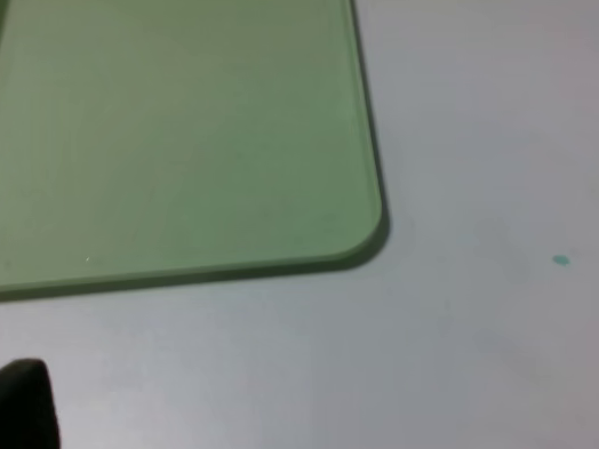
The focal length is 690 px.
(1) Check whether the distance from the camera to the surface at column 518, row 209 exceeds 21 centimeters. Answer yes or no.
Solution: yes
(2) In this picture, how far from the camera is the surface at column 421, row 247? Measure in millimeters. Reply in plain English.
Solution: From where the picture was taken, the surface at column 421, row 247 is about 404 millimeters away.
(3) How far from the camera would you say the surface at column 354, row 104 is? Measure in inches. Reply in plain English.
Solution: The surface at column 354, row 104 sits 18 inches from the camera.
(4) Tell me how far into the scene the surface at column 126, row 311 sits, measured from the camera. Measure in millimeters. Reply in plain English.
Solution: The distance from the camera to the surface at column 126, row 311 is 393 millimeters.
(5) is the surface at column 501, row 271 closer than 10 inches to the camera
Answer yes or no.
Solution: no
